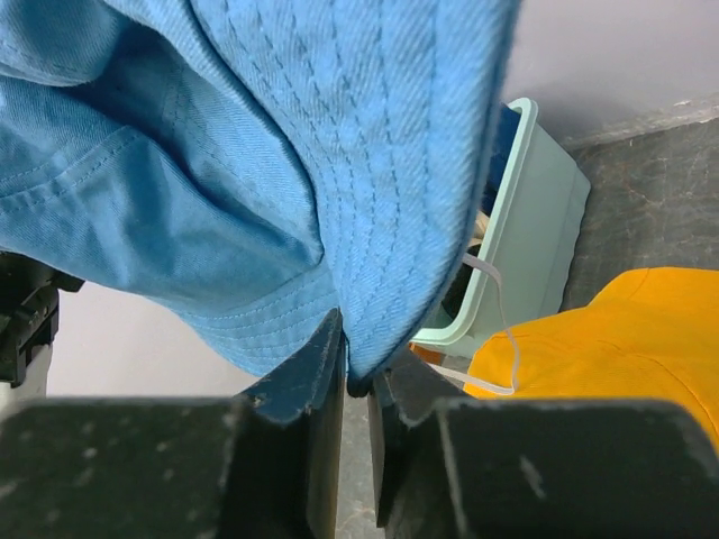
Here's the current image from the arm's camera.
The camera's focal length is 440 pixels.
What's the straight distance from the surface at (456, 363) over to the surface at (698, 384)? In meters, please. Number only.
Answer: 0.457
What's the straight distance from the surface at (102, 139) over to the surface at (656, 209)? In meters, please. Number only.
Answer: 0.495
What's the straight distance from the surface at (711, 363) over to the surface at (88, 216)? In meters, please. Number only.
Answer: 0.244
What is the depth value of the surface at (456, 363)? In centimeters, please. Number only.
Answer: 60.2
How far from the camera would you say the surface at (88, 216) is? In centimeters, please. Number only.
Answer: 16.8
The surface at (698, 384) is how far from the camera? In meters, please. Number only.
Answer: 0.153
